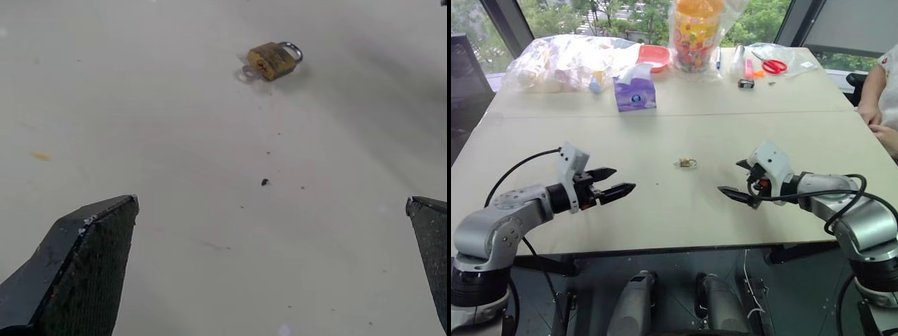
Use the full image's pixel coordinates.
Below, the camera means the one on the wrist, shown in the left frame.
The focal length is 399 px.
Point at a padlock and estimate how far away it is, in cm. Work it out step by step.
Pixel: (270, 61)
Edge pixels: (264, 43), (278, 78)
Apparent size = √((278 - 264)² + (78 - 43)²) = 38 px
Real size ≈ 2.2 cm
Depth = focal length · real size / apparent size = 399 · 2.2 / 38 = 23.1 cm
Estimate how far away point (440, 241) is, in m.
0.088
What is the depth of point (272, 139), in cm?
19.0
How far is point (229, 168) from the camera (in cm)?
16.9
